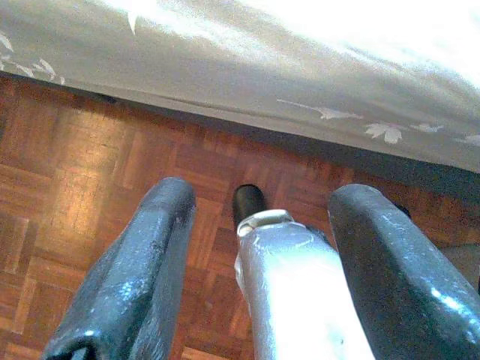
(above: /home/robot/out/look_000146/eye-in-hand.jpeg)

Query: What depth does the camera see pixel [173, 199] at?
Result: The depth of pixel [173, 199] is 8.1 centimetres.
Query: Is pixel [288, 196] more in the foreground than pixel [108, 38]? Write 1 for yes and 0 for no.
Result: 0
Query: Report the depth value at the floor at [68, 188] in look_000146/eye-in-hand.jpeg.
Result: The photo places the floor at [68, 188] in look_000146/eye-in-hand.jpeg at a depth of 71.1 centimetres.
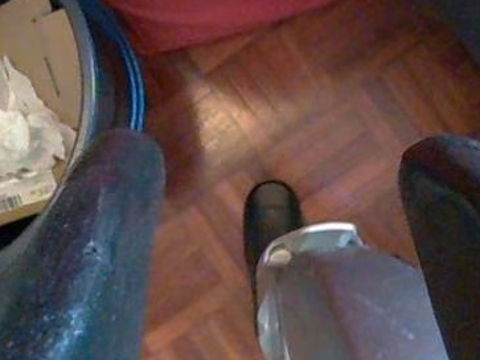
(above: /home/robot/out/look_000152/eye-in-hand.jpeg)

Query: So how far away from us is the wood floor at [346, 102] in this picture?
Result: Along the camera's viewing axis, the wood floor at [346, 102] is 63.0 centimetres out.
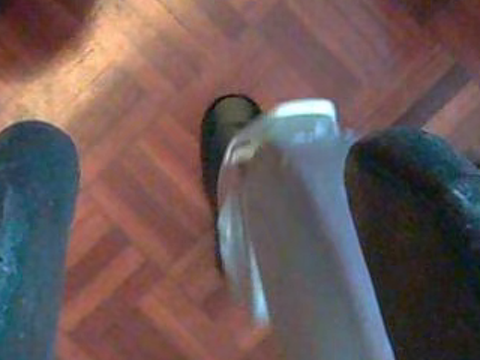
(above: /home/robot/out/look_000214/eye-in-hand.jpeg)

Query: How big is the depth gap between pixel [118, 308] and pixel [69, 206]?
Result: Pixel [118, 308] is more remote from the camera than pixel [69, 206] by 55.3 centimetres.
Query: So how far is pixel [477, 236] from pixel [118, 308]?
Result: From pixel [477, 236] to pixel [118, 308] it is 60.5 centimetres.
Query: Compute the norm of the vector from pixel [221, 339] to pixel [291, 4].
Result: Straight-line distance, pixel [221, 339] to pixel [291, 4]: 35.6 centimetres.
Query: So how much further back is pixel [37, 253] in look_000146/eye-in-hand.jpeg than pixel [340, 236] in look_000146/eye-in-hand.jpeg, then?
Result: The camera's distance to pixel [37, 253] in look_000146/eye-in-hand.jpeg is greater than its distance to pixel [340, 236] in look_000146/eye-in-hand.jpeg by 61.9 centimetres.
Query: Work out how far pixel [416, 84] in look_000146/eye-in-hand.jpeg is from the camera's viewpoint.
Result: Along the camera's viewing axis, pixel [416, 84] in look_000146/eye-in-hand.jpeg is 22.8 centimetres out.
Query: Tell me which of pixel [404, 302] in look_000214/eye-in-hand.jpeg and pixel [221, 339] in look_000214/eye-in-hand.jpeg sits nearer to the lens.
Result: Of the two, pixel [404, 302] in look_000214/eye-in-hand.jpeg and pixel [221, 339] in look_000214/eye-in-hand.jpeg, the one nearest the camera is pixel [404, 302] in look_000214/eye-in-hand.jpeg.
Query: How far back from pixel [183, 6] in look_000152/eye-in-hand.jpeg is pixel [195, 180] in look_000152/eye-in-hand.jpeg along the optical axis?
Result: Pixel [195, 180] in look_000152/eye-in-hand.jpeg is farther from the camera than pixel [183, 6] in look_000152/eye-in-hand.jpeg by 14.4 centimetres.
